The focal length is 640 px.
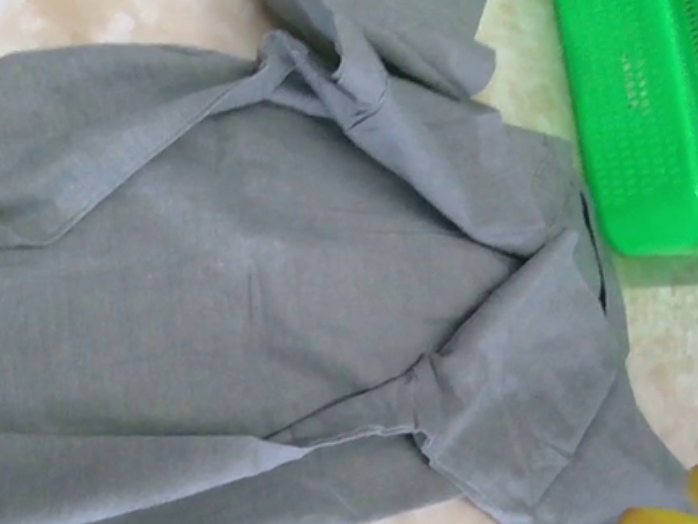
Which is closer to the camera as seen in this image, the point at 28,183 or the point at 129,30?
the point at 28,183

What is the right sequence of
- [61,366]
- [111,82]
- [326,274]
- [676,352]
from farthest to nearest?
[676,352], [326,274], [111,82], [61,366]

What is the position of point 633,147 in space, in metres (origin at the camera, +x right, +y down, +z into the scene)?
(0.206, -0.083, 0.492)

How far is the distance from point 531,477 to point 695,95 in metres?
0.46

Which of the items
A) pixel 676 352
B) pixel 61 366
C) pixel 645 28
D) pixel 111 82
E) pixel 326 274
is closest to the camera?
pixel 61 366

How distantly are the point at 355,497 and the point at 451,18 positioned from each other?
343 millimetres

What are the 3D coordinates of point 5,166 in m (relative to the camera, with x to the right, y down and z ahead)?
(-0.151, -0.042, 0.270)

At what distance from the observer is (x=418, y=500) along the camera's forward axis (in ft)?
1.17

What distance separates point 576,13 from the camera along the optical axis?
539mm

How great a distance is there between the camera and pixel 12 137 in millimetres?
274

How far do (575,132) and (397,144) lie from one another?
25.4 centimetres

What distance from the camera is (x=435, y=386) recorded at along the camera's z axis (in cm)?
37.5

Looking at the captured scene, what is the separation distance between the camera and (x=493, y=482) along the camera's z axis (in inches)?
15.79

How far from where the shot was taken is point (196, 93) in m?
0.31

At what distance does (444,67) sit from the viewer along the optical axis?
0.41m

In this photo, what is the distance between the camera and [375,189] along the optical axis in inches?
15.74

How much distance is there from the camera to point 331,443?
0.31 metres

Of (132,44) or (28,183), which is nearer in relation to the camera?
(28,183)

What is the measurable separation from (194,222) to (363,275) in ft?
0.35

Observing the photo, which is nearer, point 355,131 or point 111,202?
point 111,202

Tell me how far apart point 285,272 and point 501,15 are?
30.6 centimetres

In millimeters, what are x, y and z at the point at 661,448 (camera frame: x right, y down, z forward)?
(249, 150, 527)

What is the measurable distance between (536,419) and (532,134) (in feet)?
0.70
